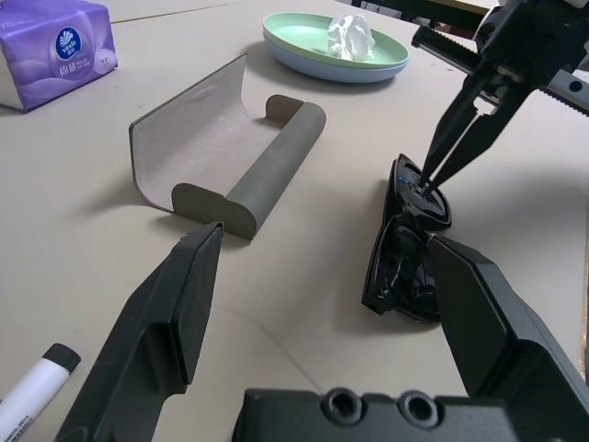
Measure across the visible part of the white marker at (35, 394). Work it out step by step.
Physical span ≈ 1.3 cm
Edge pixels: (19, 381), (46, 403)
Span in the image = sqrt((46 - 19)^2 + (403 - 381)^2) = 35 px
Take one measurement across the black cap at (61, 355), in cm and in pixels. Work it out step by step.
Physical span ≈ 1.3 cm
Edge pixels: (49, 349), (77, 364)
Span in the image = sqrt((77 - 49)^2 + (364 - 349)^2) = 32 px
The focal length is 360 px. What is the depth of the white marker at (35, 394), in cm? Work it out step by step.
Distance from the camera = focal length * physical span / span in the image = 360 * 1.3 / 35 = 13.4 cm
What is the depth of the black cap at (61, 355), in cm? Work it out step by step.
Distance from the camera = focal length * physical span / span in the image = 360 * 1.3 / 32 = 14.6 cm
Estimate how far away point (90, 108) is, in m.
0.317
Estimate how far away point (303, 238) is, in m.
0.237
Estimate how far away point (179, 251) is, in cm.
10.1
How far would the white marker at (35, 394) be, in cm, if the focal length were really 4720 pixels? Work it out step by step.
Distance from the camera = focal length * physical span / span in the image = 4720 * 1.3 / 35 = 175.3 cm
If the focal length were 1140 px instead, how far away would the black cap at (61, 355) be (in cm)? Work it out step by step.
Distance from the camera = focal length * physical span / span in the image = 1140 * 1.3 / 32 = 46.3 cm
